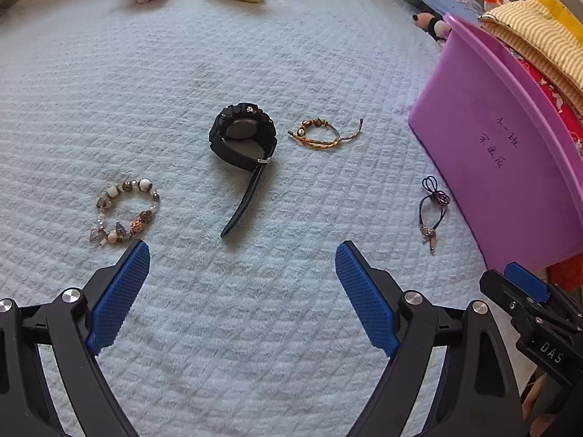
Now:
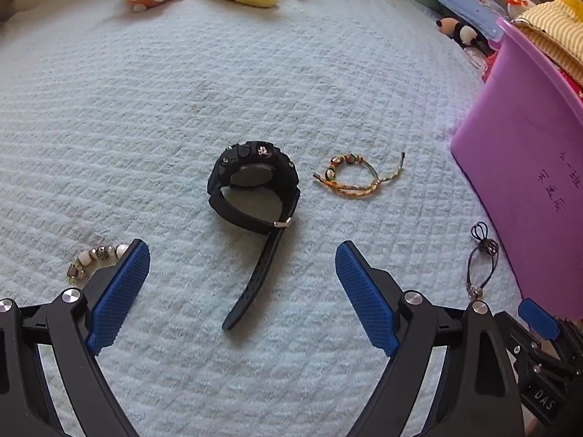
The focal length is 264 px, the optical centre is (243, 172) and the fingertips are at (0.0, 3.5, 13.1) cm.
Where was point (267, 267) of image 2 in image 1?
[251, 193]
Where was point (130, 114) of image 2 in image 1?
[145, 87]
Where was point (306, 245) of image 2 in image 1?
[282, 180]
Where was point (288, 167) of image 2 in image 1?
[268, 123]
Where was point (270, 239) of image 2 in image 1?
[255, 174]
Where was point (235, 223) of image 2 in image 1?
[230, 162]
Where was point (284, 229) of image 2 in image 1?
[265, 165]
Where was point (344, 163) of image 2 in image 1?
[312, 125]
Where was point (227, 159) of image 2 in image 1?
[225, 115]
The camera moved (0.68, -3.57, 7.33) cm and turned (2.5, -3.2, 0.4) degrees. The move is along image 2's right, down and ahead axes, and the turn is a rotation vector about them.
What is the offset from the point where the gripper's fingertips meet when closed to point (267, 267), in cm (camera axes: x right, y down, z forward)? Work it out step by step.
Same point in image 1: (251, 193)
Lens distortion: too large to triangulate
Depth ≈ 16.1 cm
Right of the camera ≈ 1.5 cm
Down from the camera ≈ 6.1 cm
From the fingertips = (right, down, depth) − fingertips = (1.5, 6.1, 16.1) − (0.0, 3.5, 13.1) = (1.5, 2.6, 3.0) cm
Between the fingers? no
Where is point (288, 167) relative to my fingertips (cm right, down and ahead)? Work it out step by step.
Same point in image 1: (268, 123)
Lens distortion: small
Without the rotation = (268, 123) rotated by (-2.5, 3.2, -0.4) degrees = (282, 134)
Parallax in y = 134 − 167 = -33 px
Pixels from centre = 134 − 172 = -38 px
Depth = (focal length × move down − pixels from centre × move ahead) / parallax = (264 × (-3.57) − (-38) × 7.33) / (-33) = (-942.48 − (-278.54)) / (-33) = -663.94 / (-33) = 20.1 cm
Right of the camera = (x − centre x) × depth / focal length = (288 − 243) × 20.1 / 264 = 3.4 cm
Down from the camera = (y − centre y) × depth / focal length = (167 − 172) × 20.1 / 264 = -0.4 cm
From the fingertips = (right, down, depth) − fingertips = (3.4, -0.4, 20.1) − (0.0, 3.5, 13.1) = (3.4, -3.9, 7.0) cm
Between the fingers? no
